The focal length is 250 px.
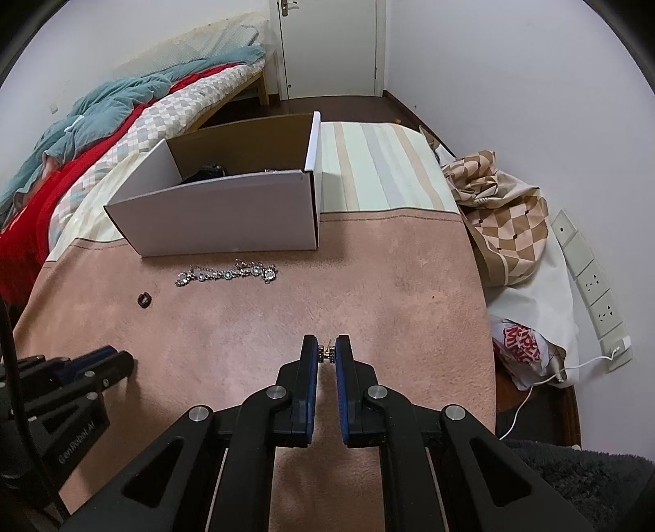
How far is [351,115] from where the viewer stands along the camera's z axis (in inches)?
59.63

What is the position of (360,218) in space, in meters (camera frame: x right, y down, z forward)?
(0.030, -0.052, 0.215)

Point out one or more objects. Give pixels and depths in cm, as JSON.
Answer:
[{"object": "stud", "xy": [326, 352], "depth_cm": 13.5}]

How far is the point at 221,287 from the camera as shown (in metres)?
0.178

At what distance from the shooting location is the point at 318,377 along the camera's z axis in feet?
0.457

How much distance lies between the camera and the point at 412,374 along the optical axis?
13.8 centimetres

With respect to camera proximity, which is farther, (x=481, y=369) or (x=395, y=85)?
(x=395, y=85)

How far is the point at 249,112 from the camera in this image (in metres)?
1.685

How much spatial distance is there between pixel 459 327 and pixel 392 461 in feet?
0.430

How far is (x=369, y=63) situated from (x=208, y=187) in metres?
2.340

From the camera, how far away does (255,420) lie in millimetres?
62

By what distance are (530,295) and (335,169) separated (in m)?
0.530

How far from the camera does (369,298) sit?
0.556 ft

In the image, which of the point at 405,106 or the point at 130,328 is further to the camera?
the point at 405,106

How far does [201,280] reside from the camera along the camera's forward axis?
0.181 m

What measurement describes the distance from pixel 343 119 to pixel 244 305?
1695 millimetres

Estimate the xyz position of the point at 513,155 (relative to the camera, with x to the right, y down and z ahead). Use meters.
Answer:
(0.638, -0.415, 0.606)

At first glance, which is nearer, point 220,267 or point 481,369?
point 481,369
